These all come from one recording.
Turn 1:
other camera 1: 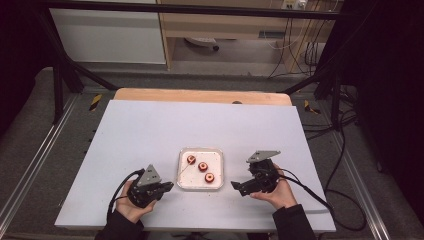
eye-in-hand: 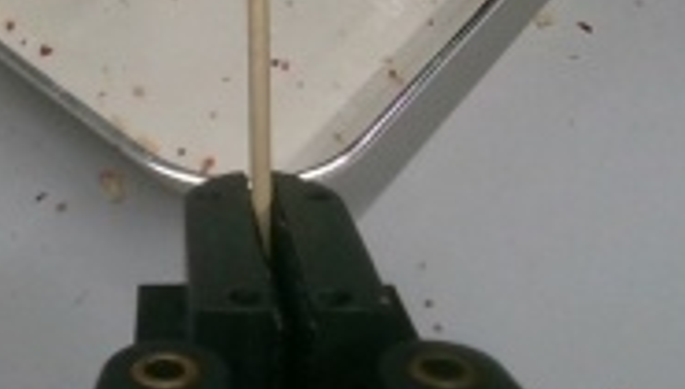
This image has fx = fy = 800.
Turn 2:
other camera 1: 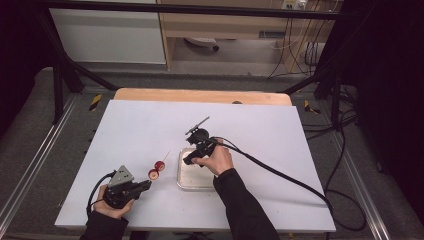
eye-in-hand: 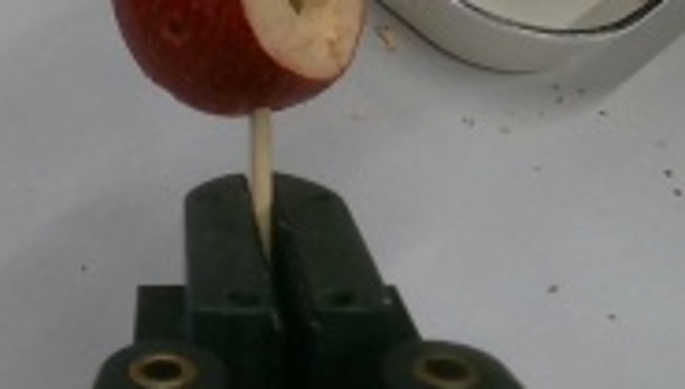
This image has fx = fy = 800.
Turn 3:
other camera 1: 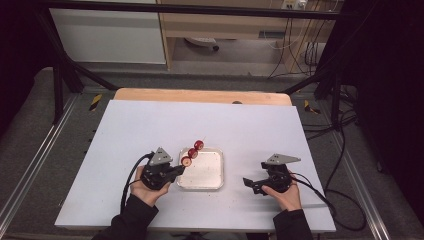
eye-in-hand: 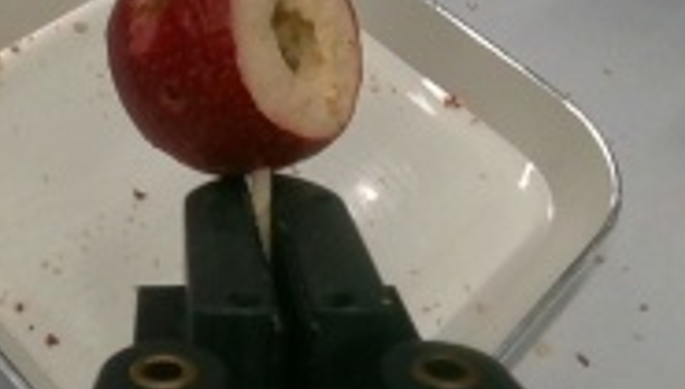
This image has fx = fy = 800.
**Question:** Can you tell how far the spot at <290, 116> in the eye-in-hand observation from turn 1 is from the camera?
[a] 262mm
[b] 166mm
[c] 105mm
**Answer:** b

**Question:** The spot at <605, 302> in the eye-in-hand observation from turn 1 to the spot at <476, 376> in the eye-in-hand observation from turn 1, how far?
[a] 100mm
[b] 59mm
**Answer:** a

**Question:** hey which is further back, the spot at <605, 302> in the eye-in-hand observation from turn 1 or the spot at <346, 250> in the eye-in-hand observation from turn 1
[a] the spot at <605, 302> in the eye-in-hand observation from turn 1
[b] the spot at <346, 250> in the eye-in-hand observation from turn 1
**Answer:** a

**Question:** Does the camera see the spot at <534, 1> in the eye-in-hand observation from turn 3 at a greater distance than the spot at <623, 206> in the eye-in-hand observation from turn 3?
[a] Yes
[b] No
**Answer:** a

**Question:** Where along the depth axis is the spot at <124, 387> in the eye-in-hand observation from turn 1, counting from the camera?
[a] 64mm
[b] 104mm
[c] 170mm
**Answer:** a

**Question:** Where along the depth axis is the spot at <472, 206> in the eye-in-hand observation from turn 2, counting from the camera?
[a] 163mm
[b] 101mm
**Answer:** a

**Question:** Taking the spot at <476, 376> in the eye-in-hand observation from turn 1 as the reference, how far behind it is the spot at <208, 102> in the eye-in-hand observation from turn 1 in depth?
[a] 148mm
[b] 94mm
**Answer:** b

